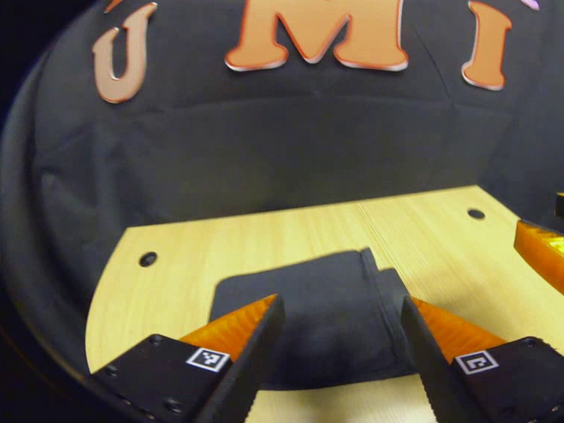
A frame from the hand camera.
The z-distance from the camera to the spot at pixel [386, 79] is 16.2 inches.
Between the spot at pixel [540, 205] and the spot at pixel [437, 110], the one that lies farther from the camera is the spot at pixel [540, 205].
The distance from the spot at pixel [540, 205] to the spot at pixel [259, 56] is 45.6 inches.
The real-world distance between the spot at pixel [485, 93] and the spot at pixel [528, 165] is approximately 15.1 inches.
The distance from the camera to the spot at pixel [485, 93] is 14.7 inches.
